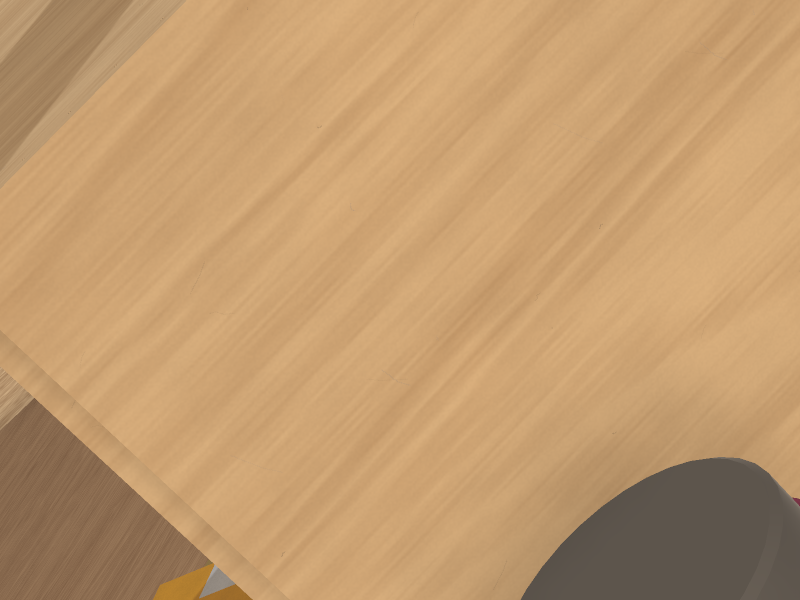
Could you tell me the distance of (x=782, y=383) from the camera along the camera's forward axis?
0.63 m

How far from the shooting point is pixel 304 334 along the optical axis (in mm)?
589

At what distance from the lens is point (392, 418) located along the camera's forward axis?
0.60 m

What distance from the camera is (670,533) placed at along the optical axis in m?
0.57

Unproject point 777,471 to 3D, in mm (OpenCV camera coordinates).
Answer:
(92, 42, 634)

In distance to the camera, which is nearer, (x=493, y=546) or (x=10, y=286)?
(x=10, y=286)

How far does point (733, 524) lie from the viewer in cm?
55.2

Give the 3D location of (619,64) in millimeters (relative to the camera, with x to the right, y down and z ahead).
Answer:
(50, -54, 598)

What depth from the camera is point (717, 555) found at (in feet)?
1.80

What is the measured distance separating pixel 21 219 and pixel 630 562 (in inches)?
6.00

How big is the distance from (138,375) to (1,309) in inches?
1.36

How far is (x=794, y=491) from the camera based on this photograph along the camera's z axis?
63.7 cm

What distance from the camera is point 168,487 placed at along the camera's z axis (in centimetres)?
59.1

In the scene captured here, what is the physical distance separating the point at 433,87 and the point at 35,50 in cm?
10.6

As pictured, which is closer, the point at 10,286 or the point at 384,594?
the point at 10,286

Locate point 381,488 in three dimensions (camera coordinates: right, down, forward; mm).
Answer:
(-4, 44, 603)

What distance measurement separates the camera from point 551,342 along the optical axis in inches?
23.93

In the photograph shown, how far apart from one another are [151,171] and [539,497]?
0.12 metres

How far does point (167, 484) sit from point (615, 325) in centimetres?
11.2

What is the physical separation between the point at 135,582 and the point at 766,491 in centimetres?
305.3
